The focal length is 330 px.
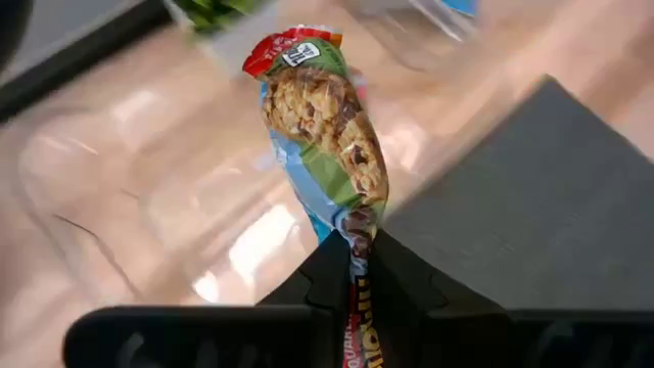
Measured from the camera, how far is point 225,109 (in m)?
0.300

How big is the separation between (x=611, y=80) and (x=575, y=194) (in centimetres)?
13.3

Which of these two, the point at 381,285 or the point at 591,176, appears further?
the point at 591,176

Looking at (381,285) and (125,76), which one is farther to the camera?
(125,76)

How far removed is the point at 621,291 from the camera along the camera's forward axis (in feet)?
0.877

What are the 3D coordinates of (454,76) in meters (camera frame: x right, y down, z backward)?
(0.121, -0.107, -0.319)

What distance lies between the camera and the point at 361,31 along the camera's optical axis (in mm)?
329

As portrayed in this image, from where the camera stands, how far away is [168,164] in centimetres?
28.4

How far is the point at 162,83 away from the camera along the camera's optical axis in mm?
305

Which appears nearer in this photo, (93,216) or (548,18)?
(93,216)

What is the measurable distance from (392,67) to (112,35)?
0.266 meters

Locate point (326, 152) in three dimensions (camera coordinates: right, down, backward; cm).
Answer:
(-0.1, -1.0, -9.5)

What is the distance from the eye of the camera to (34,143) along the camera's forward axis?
284 mm

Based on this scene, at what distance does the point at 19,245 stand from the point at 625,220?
504mm

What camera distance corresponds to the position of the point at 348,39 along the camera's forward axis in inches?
12.80

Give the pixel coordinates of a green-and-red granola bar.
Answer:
(326, 122)

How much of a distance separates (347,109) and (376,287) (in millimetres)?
49

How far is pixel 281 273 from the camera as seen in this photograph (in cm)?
26.2
